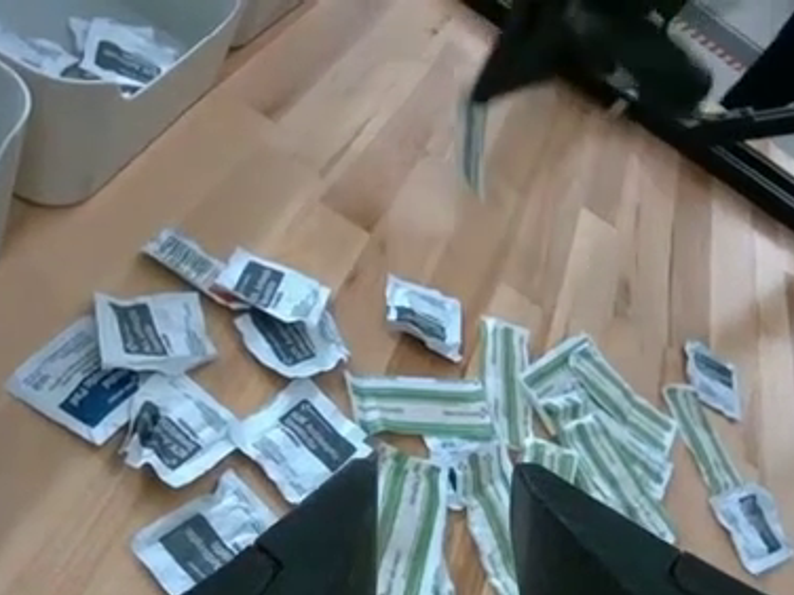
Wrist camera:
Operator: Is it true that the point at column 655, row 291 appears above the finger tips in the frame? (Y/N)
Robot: Y
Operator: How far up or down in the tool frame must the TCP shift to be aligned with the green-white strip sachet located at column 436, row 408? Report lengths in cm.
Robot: down: 8.2 cm
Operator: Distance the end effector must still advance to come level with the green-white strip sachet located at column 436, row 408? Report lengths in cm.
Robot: roughly 24.6 cm
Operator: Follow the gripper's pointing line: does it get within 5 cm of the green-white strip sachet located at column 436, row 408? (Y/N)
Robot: N
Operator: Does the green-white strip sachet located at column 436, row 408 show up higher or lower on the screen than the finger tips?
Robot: higher
